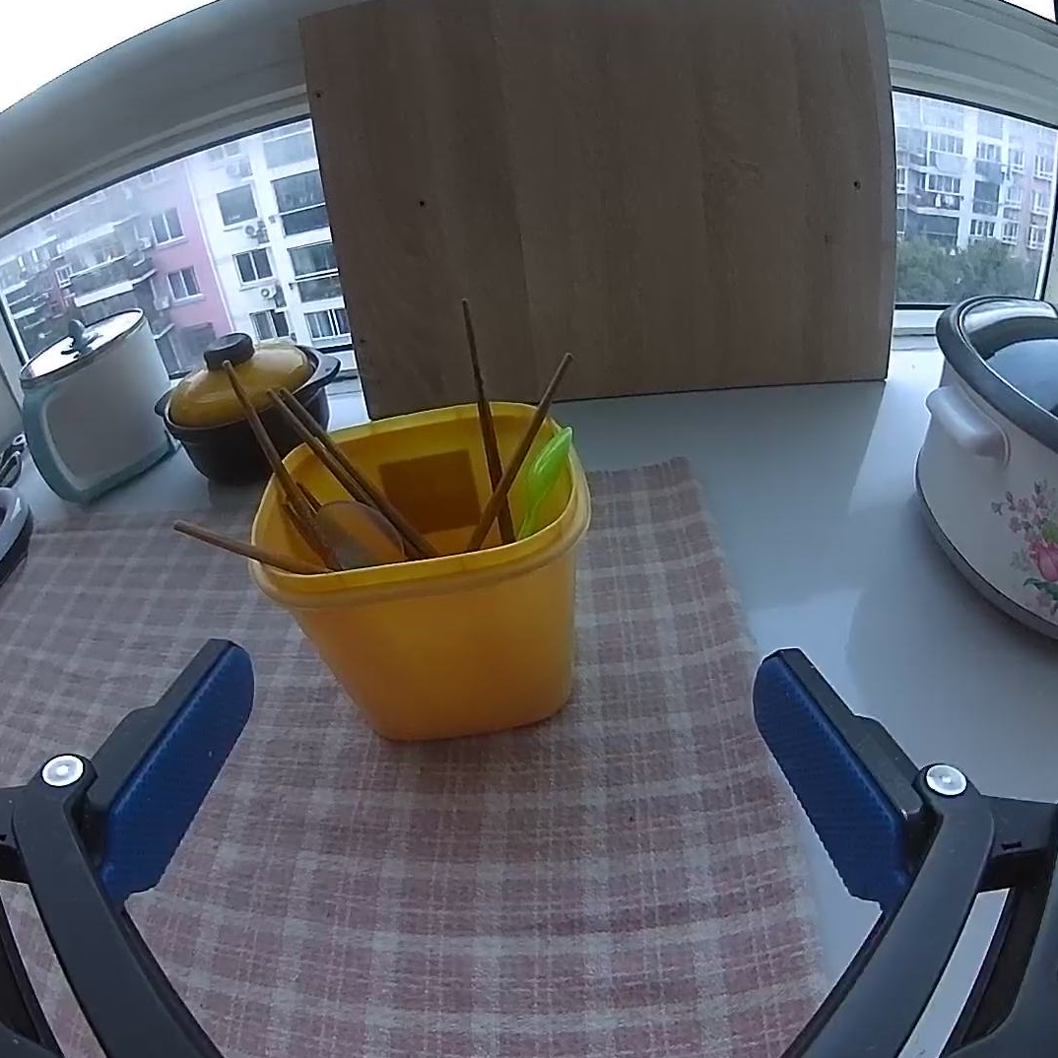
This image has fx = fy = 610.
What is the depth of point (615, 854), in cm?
24.1
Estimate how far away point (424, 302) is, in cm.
55.3
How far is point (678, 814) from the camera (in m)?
0.252
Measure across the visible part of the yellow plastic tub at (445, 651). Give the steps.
True span ≈ 17.1 cm
Edges: (401, 416), (451, 737)
Apparent span = sqrt((451 - 401)^2 + (737 - 416)^2) = 325 px
